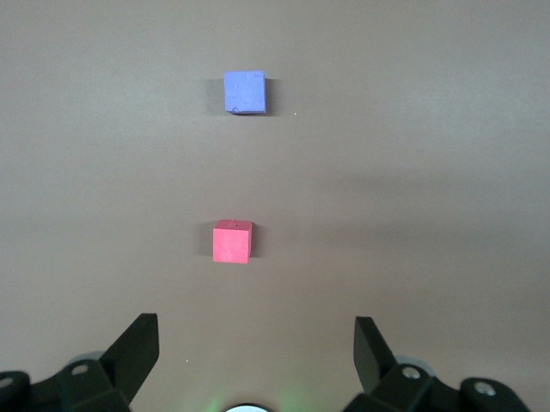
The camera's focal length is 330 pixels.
How far does the camera sit from the spot at (x=534, y=232)?
[1] 0.615 meters [2] 0.283 meters
[1]
If I'm looking through this camera, how far away is the pinkish-red cube at (x=233, y=241)?
[1] 0.565 meters [2] 0.386 meters
[1]
Of the spot at (x=416, y=304) and the purple cube at (x=245, y=91), which has the smaller depth?
[1] the spot at (x=416, y=304) [2] the purple cube at (x=245, y=91)
[2]
